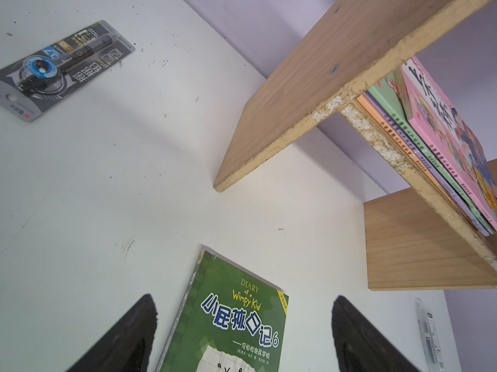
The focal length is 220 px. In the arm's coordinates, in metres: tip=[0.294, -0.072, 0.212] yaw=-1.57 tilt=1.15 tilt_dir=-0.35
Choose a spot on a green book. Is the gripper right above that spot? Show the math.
Green book: pixel (383, 91)
Spot straight below the gripper: (129, 317)
Offset right in the image ≈ 0.094 m
Offset up in the image ≈ 0.141 m
Image right, in the arm's axes = (cos(yaw), sin(yaw)) = (cos(-1.57), sin(-1.57)) = (0.001, -1.000)
Image up, in the arm's axes = (-sin(yaw), cos(yaw)) = (1.000, 0.001)
Move = offset right × image right + offset up × image up = 0.094 × (0.001, -1.000) + 0.141 × (1.000, 0.001) = (0.141, -0.094) m
New position = tip + move = (0.294, -0.072) + (0.141, -0.094) = (0.435, -0.166) m
Distance to move = √(0.141² + (-0.094)²) = 0.169 m
Lined up (within 0.02 m)? 0.169 ≥ 0.02, so no
